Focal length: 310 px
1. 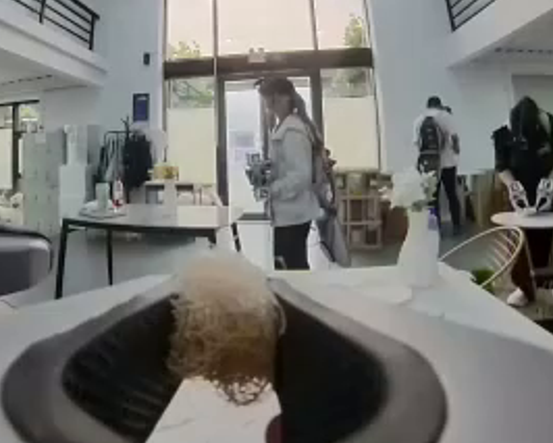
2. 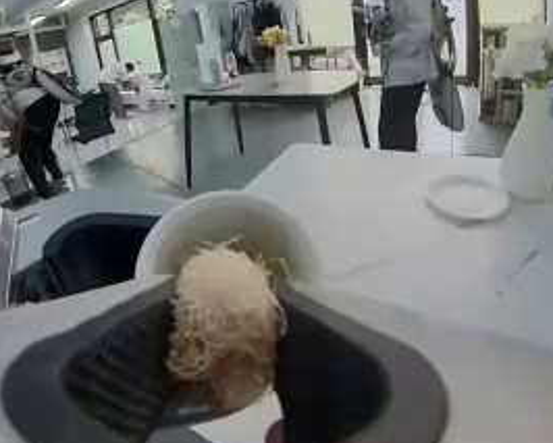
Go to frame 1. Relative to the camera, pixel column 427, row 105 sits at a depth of 4.18 m.
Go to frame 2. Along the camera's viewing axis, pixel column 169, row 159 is 3.03 m out.
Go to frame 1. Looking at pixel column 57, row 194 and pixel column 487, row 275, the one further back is pixel column 57, row 194.
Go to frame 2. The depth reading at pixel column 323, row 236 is 0.54 m.
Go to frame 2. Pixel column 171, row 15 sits 4.64 m from the camera.
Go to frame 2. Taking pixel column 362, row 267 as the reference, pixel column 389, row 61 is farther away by 1.03 m.
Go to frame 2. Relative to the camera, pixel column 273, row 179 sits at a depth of 0.71 m.
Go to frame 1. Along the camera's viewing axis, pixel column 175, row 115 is 4.64 m out.
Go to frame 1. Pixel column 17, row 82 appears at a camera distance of 4.06 m.
